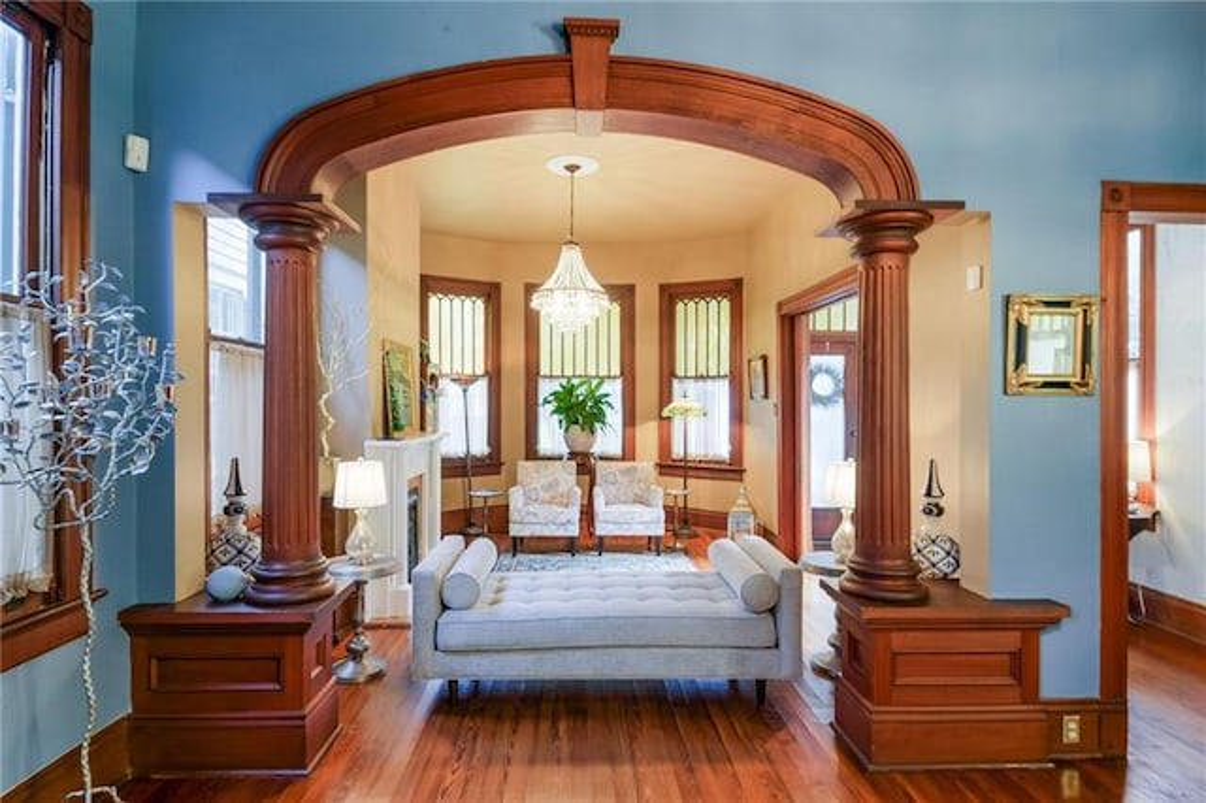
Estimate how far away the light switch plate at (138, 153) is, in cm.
275.0
